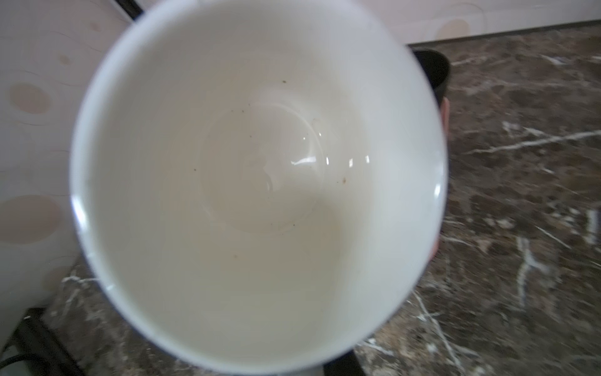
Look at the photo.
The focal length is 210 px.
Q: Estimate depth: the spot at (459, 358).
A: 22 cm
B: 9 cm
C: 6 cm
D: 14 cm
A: A: 22 cm
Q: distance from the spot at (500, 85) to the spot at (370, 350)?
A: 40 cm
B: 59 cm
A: A: 40 cm
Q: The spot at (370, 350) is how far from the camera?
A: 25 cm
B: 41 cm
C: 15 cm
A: A: 25 cm
